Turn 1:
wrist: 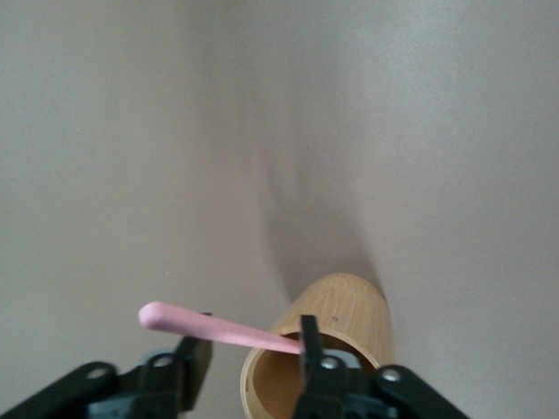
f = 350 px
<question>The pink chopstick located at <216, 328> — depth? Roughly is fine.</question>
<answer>That's 13 cm.</answer>
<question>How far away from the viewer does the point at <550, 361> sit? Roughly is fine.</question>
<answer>25 cm from the camera.</answer>
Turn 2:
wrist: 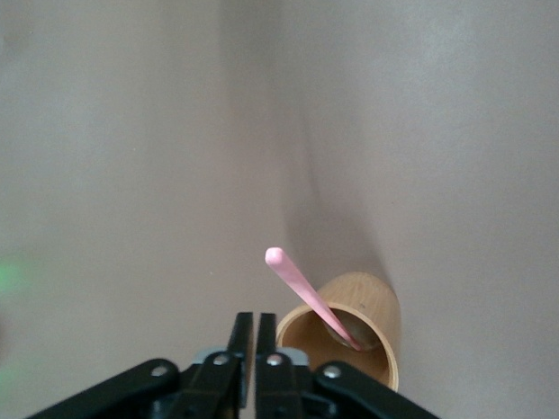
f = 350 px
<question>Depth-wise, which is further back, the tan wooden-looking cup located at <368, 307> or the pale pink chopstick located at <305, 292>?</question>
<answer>The tan wooden-looking cup, by depth.</answer>
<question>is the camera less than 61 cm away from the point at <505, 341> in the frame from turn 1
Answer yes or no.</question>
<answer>yes</answer>
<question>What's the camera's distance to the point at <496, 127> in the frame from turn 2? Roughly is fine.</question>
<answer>Estimated at 29 cm.</answer>
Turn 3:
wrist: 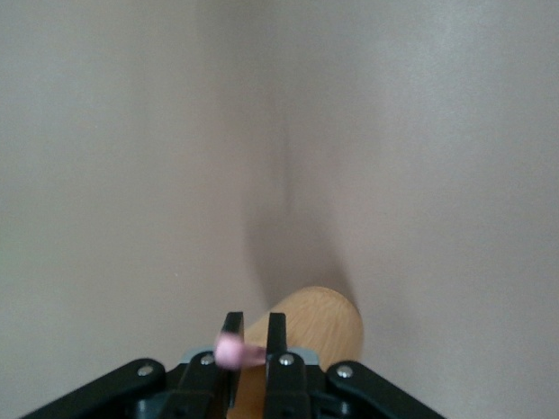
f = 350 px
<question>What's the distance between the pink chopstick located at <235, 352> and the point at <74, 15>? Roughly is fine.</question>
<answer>The distance is about 41 cm.</answer>
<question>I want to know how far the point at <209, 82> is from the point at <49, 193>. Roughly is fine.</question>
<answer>Close to 24 cm.</answer>
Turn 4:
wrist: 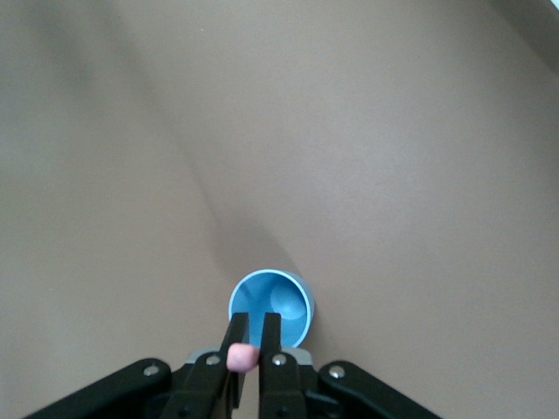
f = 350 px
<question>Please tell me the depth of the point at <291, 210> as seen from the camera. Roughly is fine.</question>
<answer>Looks like 43 cm.</answer>
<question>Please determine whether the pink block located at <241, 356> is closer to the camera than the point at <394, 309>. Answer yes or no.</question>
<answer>yes</answer>
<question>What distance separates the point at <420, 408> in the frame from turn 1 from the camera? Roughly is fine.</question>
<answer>Approximately 9 cm.</answer>
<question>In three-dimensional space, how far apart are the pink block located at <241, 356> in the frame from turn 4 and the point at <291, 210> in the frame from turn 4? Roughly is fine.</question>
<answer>Roughly 31 cm in a straight line.</answer>
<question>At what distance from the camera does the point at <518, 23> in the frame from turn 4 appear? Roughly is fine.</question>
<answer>Its depth is about 40 cm.</answer>
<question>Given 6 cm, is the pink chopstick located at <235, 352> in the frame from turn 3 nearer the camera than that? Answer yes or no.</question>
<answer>no</answer>
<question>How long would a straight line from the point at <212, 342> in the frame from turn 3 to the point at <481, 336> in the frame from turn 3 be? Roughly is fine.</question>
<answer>It comes to 23 cm.</answer>
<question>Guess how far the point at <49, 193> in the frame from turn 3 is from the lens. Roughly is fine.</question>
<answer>Maybe 40 cm.</answer>
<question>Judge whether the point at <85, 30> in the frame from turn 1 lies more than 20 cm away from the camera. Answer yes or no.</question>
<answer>yes</answer>
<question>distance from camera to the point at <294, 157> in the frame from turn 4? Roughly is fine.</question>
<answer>That's 44 cm.</answer>
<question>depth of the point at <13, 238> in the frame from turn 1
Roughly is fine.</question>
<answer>Approximately 40 cm.</answer>
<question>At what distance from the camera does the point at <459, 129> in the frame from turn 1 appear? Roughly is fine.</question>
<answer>The point at <459, 129> in the frame from turn 1 sits about 26 cm away.</answer>
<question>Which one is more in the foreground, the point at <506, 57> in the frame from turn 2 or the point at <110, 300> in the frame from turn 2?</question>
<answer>That's the point at <506, 57> in the frame from turn 2.</answer>
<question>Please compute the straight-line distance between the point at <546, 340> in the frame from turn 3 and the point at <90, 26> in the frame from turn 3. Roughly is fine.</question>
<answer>50 cm</answer>
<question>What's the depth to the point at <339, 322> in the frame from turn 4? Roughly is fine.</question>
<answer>40 cm or so.</answer>
